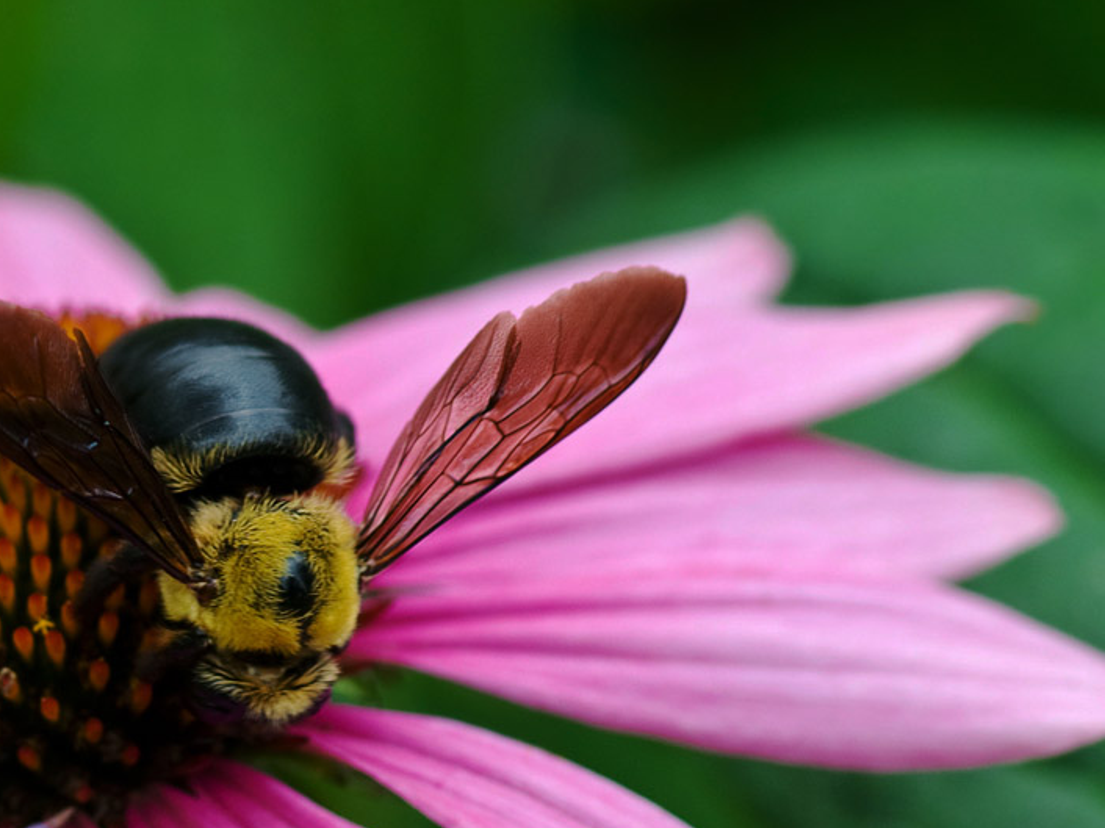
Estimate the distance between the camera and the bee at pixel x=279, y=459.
About 11.0 cm.
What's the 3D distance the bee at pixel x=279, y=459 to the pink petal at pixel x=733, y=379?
2.7 cm
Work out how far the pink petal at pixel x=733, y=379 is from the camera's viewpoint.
About 12.5 cm.
